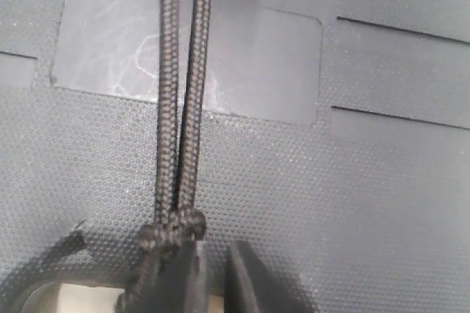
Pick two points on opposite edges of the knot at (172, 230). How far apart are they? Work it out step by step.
True size ≈ 2.2 cm
Opposite edges: (137, 242), (205, 219)
Size in pixels = √((205 − 137)² + (242 − 219)²) = 72 px
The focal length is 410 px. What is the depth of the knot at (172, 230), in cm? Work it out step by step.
Depth = focal length × true size ÷ size in pixels = 410 × 2.2 ÷ 72 = 12.5 cm
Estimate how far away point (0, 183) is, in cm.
12.8
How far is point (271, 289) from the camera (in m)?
0.088
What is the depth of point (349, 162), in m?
0.149
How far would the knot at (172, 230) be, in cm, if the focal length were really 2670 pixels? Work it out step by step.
Depth = focal length × true size ÷ size in pixels = 2670 × 2.2 ÷ 72 = 81.6 cm
